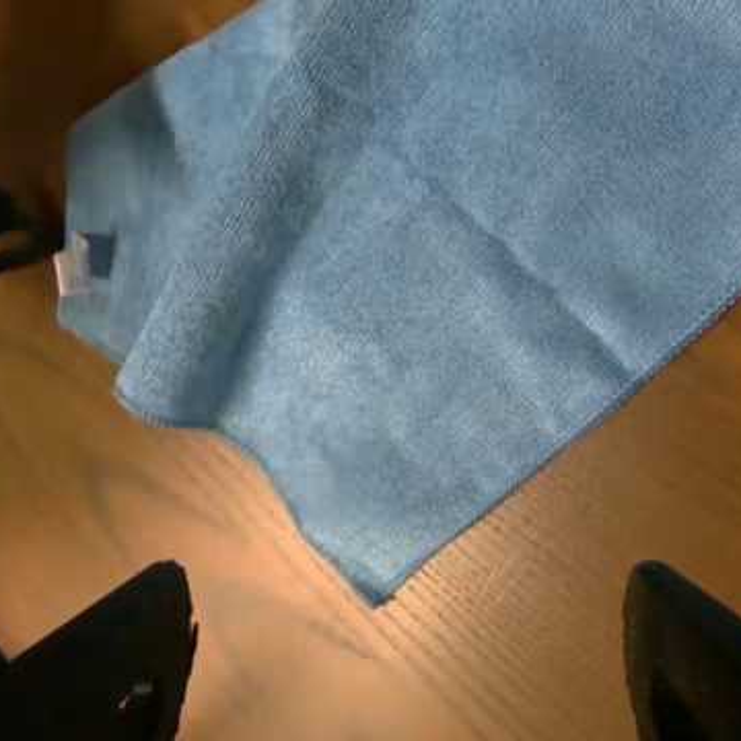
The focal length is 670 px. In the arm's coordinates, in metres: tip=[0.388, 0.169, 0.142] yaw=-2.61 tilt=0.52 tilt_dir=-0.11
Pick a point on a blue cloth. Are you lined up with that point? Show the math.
Blue cloth: pixel (439, 198)
Going straight down, the gripper lands at: (583, 418)
Gap right in the image ~ -0.054 m
Gap up in the image ~ 0.077 m
Image right, in the arm's axes = (cos(yaw), sin(yaw)) = (cos(-2.61), sin(-2.61)) = (-0.862, -0.507)
Image up, in the arm's axes = (-sin(yaw), cos(yaw)) = (0.507, -0.862)
Move = gap right * image right + gap up * image up = -0.054 * (-0.862, -0.507) + 0.077 * (0.507, -0.862) = (0.086, -0.039) m
Target = tip + move = (0.388, 0.169) + (0.086, -0.039) = (0.474, 0.130) m
Distance to move = sqrt(0.086**2 + (-0.039)**2) = 0.094 m
Lined up (within 0.02 m)? 0.094 >= 0.02, so no
